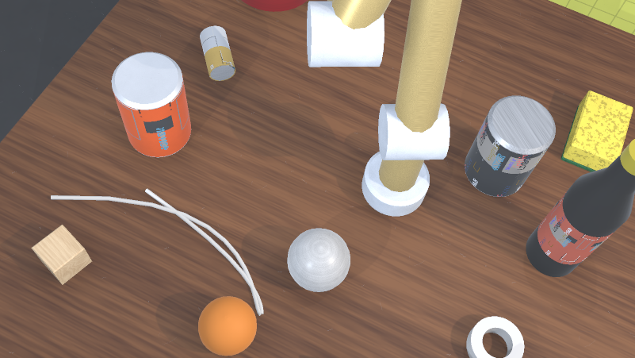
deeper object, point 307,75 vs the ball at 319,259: point 307,75
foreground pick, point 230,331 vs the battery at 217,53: point 230,331
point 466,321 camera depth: 774 mm
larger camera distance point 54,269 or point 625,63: point 625,63
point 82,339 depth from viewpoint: 740 mm
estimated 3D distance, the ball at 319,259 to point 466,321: 181 mm
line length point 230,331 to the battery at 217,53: 351 mm
